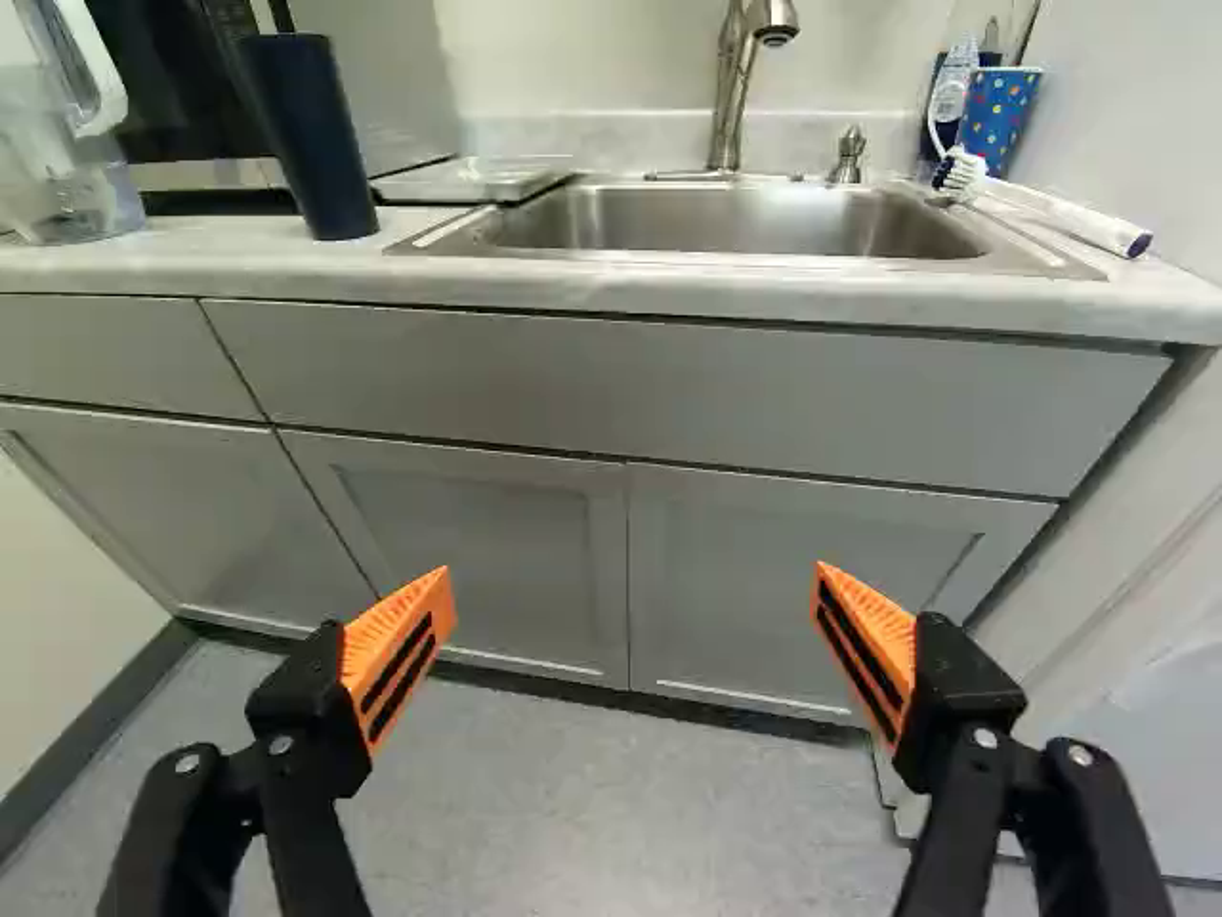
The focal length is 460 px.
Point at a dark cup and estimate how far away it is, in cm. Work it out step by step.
Pixel: (312, 134)
Edges: (273, 146), (352, 125)
Apparent size = sqrt((352 - 273)^2 + (146 - 125)^2) = 82 px
Physical size: about 7.6 cm
Distance from the camera = focal length * physical size / apparent size = 460 * 7.6 / 82 = 42.6 cm
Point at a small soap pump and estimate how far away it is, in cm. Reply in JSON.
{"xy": [848, 159], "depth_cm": 70.1}
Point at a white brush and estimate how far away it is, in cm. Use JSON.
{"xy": [1051, 213], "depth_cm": 47.9}
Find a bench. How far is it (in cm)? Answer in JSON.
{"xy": [648, 287], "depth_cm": 38.8}
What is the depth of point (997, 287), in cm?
34.9
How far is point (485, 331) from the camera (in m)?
0.438
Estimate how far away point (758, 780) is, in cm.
82.6
